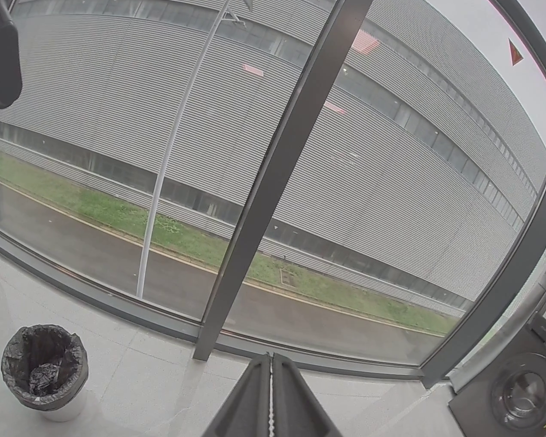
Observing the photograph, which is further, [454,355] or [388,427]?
[454,355]

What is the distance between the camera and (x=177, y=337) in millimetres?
839

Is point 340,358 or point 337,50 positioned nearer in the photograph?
point 337,50

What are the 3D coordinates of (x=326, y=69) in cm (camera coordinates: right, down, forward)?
(13.5, -37.4, 50.4)

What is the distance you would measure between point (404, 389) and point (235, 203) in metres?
1.457

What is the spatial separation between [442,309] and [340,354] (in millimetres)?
642

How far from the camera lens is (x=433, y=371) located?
108.2 centimetres

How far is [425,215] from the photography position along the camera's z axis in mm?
823

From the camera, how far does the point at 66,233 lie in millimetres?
754

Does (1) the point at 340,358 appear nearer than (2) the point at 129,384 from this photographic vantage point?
No

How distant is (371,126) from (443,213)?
0.504m

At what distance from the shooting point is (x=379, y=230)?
0.832 m

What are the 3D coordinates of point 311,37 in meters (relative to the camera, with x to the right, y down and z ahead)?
(0.123, -0.569, 0.597)

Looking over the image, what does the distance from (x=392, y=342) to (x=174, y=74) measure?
1.592 m

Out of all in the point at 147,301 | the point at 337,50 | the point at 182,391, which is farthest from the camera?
the point at 147,301

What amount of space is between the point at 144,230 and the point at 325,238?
0.693 metres

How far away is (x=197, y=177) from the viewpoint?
737 millimetres

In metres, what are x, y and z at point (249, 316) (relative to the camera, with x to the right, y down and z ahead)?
(-0.102, 0.430, 0.931)

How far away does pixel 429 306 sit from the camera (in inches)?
39.27

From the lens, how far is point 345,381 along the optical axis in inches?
38.04

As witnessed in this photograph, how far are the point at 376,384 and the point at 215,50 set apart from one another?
5.572ft

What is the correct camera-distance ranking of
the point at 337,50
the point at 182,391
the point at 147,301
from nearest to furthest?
the point at 337,50
the point at 182,391
the point at 147,301

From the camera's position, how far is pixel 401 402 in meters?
0.921
